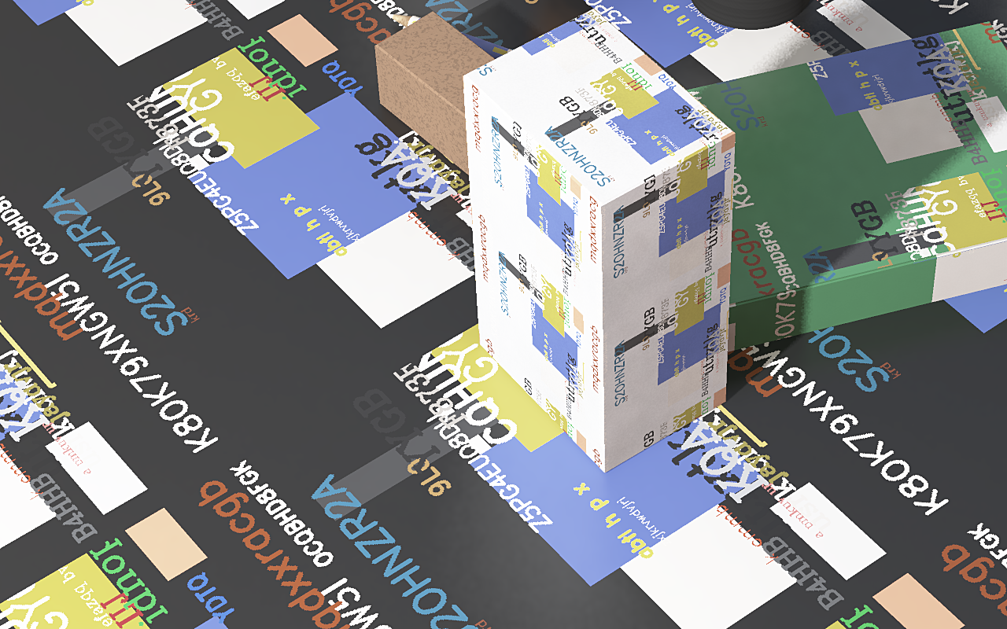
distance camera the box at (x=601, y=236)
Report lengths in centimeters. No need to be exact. 106 cm.
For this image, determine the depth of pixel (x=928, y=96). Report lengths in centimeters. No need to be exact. 127 cm.
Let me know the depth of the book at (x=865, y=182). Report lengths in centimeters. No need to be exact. 124 cm.
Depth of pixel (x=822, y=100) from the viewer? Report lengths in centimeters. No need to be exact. 127 cm.
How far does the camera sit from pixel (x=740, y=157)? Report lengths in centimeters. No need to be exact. 125 cm.
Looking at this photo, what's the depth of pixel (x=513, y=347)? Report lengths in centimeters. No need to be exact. 119 cm.
